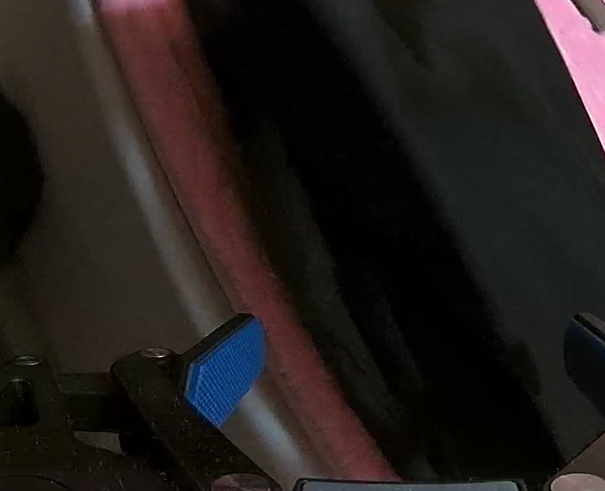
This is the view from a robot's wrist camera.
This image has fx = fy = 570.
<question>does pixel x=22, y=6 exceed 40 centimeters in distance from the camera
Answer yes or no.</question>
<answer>no</answer>
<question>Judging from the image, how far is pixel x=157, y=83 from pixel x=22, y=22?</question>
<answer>about 8.1 centimeters</answer>
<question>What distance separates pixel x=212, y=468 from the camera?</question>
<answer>about 6.6 centimeters</answer>
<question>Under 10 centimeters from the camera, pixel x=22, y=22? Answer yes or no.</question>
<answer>no</answer>
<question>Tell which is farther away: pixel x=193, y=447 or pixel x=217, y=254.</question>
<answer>pixel x=217, y=254</answer>
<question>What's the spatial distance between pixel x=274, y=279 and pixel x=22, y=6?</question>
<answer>about 16.1 centimeters</answer>
